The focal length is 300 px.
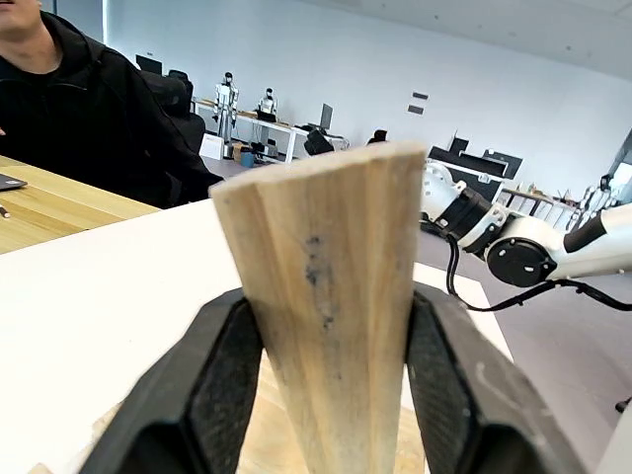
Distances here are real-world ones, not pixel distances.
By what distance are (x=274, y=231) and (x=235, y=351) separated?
0.096 feet

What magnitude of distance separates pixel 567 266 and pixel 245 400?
362 mm

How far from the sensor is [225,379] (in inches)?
2.51

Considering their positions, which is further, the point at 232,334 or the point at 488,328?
the point at 488,328

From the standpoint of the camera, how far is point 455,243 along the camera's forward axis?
0.349 m

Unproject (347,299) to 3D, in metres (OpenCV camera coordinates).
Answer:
(0.005, 0.009, 0.070)

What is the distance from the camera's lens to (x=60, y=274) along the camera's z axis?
0.373m

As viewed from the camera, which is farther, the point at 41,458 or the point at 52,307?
the point at 52,307

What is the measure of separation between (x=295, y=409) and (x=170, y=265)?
420mm

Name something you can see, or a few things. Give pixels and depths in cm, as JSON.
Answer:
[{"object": "leg", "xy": [332, 306], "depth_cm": 7.0}]

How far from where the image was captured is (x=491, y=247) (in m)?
0.329

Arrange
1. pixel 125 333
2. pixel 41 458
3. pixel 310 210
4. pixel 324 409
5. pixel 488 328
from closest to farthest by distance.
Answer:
pixel 310 210, pixel 324 409, pixel 41 458, pixel 125 333, pixel 488 328

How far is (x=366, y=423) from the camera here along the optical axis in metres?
0.087

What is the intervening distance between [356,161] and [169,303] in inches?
15.03

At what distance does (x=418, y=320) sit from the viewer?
0.075 m

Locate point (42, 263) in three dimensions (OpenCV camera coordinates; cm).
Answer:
(-36.2, 0.4, 38.2)

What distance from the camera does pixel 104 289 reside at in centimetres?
36.9

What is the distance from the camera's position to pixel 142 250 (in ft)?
1.519
